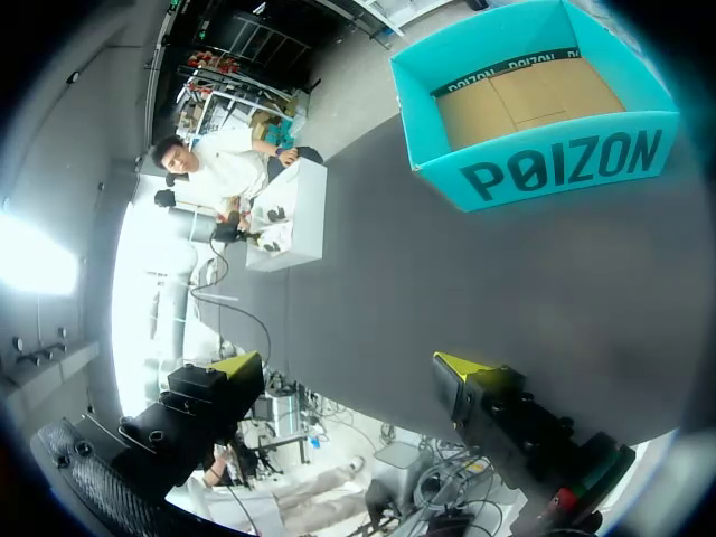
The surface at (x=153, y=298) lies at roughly 1.26 meters from the camera.
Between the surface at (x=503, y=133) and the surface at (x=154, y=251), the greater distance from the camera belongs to the surface at (x=154, y=251).
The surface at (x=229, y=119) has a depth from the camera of 2.50 meters.
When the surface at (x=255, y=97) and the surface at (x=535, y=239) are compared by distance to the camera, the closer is the surface at (x=535, y=239).
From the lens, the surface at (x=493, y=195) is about 0.28 meters away.
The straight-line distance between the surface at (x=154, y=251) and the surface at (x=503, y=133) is 5.26 meters.
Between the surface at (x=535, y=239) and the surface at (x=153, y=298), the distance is 1.97 meters.
